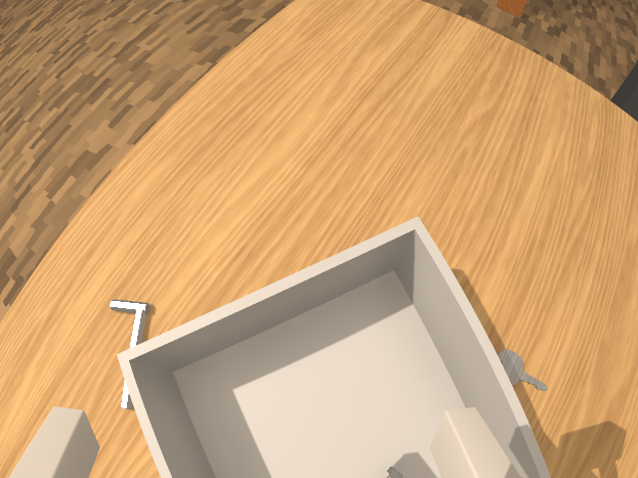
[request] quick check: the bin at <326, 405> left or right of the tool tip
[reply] right
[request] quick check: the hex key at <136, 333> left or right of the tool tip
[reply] left
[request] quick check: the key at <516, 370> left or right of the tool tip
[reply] right
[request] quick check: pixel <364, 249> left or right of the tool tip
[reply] right
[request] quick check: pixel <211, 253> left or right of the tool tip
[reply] left
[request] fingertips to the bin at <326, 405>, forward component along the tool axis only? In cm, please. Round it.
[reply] roughly 12cm
